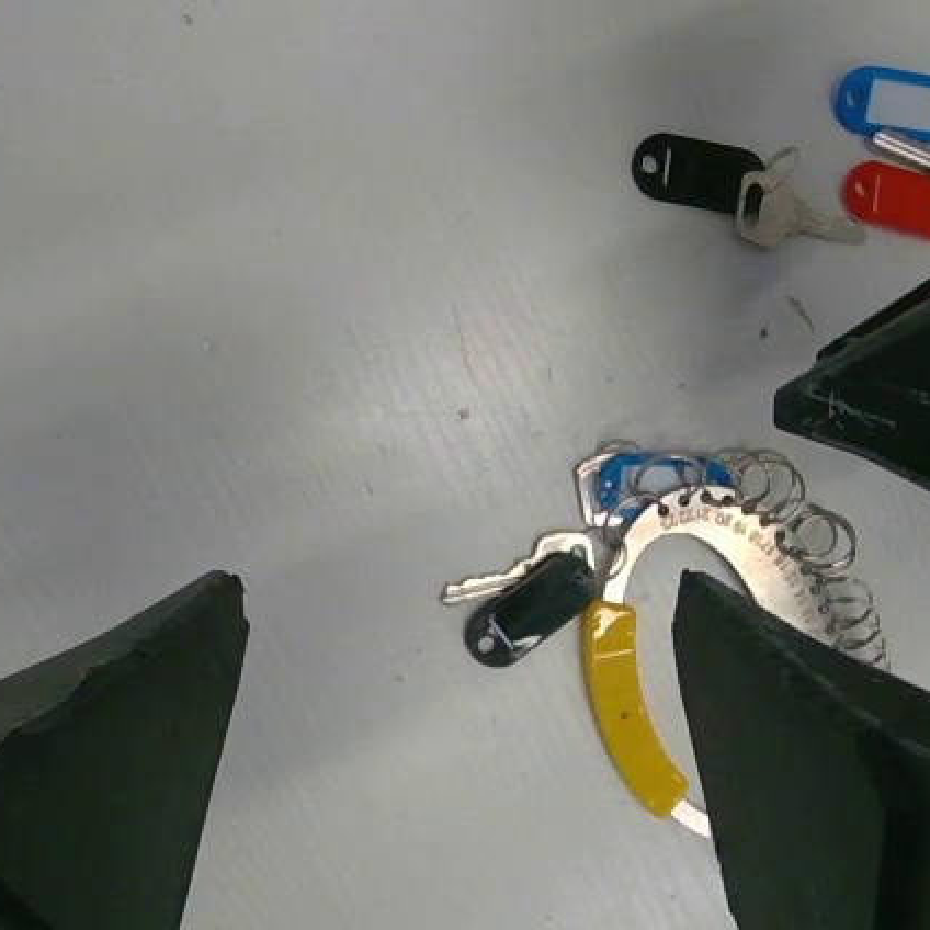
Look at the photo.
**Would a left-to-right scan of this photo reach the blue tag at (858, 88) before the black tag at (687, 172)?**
No.

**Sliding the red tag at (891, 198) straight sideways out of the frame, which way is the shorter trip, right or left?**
Right.

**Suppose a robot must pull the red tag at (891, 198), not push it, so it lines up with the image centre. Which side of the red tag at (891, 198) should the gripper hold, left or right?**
Left.

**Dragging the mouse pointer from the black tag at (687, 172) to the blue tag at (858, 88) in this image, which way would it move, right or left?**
Right.

